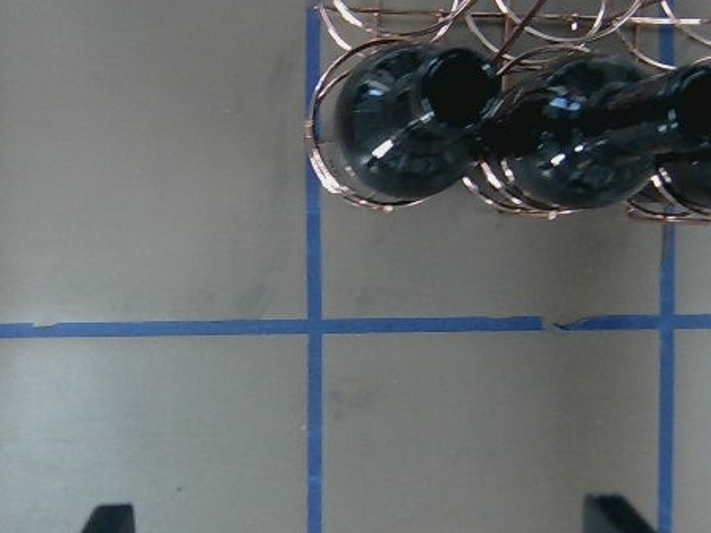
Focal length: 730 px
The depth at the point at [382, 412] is five hundred one millimetres.
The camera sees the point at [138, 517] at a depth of four hundred ninety-four millimetres.
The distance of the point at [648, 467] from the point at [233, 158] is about three hundred fifty millimetres.
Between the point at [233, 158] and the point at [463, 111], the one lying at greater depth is the point at [233, 158].
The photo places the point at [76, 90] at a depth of four hundred seventy-three millimetres.
